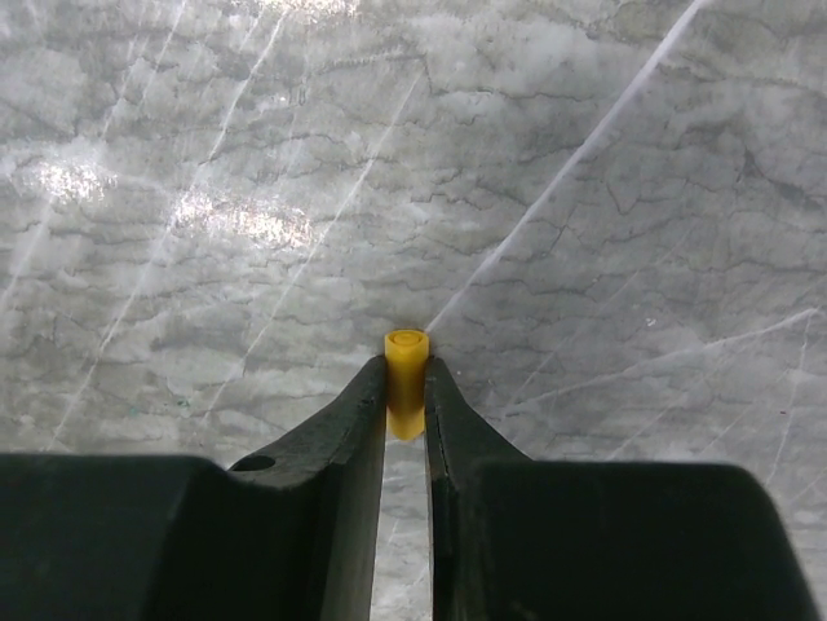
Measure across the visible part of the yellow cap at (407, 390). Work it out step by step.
True size ≈ 3.4 cm
Edges: (407, 330), (407, 440)
Size in pixels = 440 − 330 = 110 px
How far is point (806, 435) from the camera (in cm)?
16.1
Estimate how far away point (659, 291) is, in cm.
14.1
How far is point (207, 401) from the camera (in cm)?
15.6
